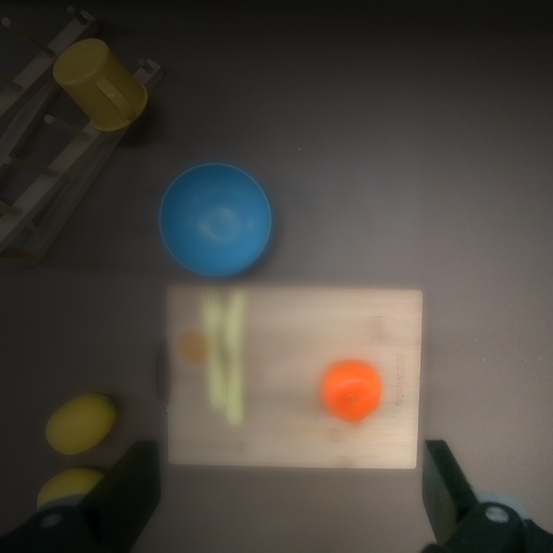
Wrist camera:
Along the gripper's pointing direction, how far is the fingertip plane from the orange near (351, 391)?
roughly 35.1 cm

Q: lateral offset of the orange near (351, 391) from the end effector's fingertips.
4.7 cm right

